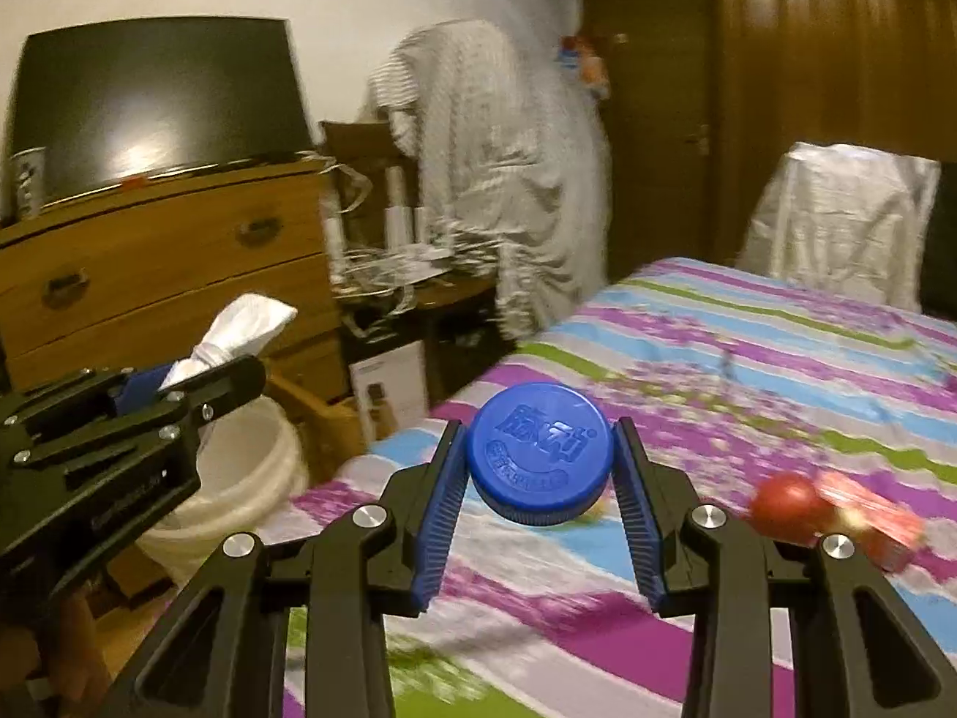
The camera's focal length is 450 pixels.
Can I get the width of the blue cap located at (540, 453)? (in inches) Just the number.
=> 1.4
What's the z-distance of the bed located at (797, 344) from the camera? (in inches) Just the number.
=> 29.2
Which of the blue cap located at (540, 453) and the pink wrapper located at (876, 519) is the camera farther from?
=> pink wrapper
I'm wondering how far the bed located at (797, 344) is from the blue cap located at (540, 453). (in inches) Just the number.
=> 31.3
